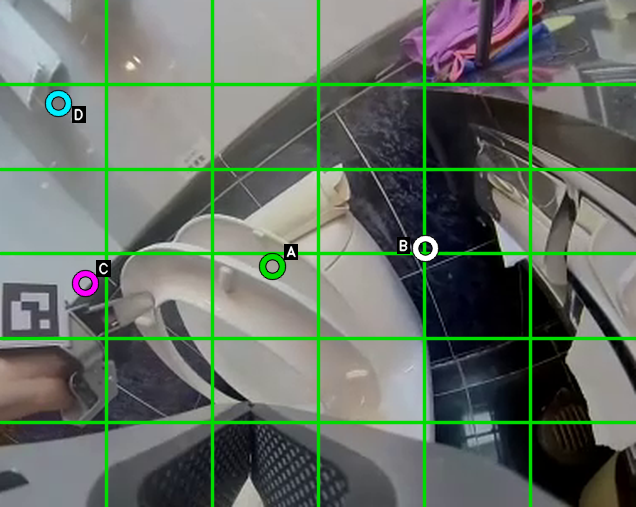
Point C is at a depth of 19.3 inches.
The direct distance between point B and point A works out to 15.0 inches.
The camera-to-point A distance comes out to 14.8 inches.
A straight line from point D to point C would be 19.1 inches long.
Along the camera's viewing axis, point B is 23.2 inches out.
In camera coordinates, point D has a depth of 14.8 inches.
